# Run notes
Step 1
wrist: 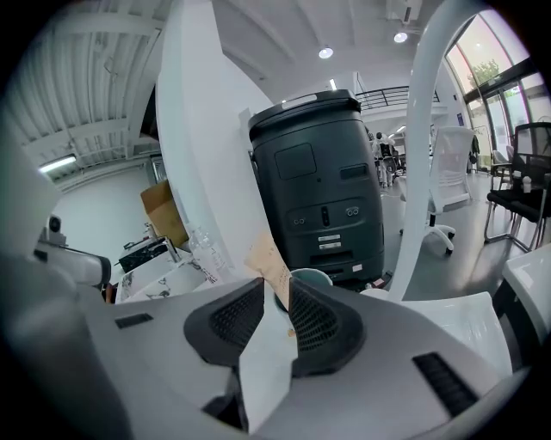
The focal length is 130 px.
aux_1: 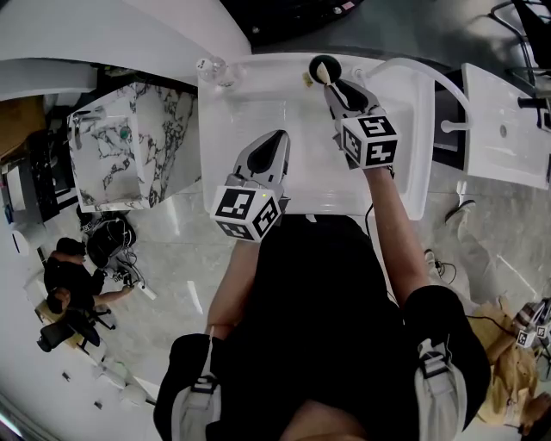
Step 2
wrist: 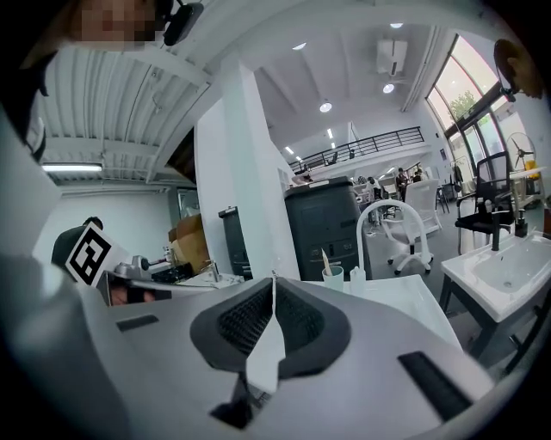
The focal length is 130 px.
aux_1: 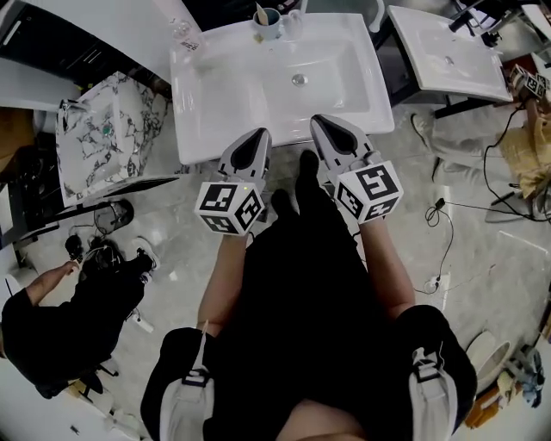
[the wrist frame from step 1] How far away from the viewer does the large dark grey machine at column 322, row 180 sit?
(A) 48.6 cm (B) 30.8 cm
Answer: (A) 48.6 cm
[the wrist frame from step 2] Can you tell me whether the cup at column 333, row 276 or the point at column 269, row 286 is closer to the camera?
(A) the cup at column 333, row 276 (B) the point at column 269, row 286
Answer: (B) the point at column 269, row 286
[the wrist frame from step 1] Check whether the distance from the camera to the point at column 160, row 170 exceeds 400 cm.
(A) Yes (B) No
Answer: (B) No
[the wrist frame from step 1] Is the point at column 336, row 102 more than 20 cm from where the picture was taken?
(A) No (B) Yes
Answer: (B) Yes
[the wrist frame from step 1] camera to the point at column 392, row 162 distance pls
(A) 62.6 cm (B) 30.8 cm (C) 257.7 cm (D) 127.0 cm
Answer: (C) 257.7 cm
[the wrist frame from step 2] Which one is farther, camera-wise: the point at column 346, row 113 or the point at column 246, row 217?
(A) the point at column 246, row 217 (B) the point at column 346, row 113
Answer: (B) the point at column 346, row 113
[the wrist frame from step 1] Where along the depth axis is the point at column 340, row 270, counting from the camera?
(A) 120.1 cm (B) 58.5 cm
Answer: (B) 58.5 cm
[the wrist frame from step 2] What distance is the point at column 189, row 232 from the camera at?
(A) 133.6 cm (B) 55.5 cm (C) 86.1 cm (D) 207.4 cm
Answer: (A) 133.6 cm
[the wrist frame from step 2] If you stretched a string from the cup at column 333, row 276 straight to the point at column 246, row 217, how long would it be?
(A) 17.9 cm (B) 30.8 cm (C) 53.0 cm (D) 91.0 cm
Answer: (C) 53.0 cm
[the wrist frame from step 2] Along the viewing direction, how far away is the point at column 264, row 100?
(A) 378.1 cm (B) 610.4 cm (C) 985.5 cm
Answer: (A) 378.1 cm
